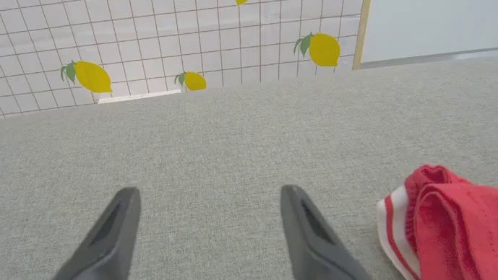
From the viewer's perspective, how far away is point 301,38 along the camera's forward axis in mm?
940

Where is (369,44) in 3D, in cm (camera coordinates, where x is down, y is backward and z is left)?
(-29.2, -118.2, -36.5)

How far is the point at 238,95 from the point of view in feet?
1.323

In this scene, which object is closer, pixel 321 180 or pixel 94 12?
pixel 321 180

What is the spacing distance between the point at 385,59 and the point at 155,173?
1102 mm

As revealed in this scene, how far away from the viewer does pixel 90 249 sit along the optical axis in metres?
0.075

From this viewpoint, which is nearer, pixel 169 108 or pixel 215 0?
pixel 169 108

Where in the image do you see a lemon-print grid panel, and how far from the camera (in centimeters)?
(131, 12), 81.9 centimeters

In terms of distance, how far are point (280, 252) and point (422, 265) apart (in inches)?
2.87

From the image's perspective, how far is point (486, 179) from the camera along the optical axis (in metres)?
0.257

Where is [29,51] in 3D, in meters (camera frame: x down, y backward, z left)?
(-0.222, -0.814, 0.537)

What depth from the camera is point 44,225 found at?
22.8 cm

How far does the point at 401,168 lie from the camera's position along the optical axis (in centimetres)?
26.8

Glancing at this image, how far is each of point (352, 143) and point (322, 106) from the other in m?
0.072

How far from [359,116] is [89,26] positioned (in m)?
0.721

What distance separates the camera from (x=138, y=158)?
290mm

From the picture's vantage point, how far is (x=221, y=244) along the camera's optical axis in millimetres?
212

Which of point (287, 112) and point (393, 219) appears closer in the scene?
point (393, 219)
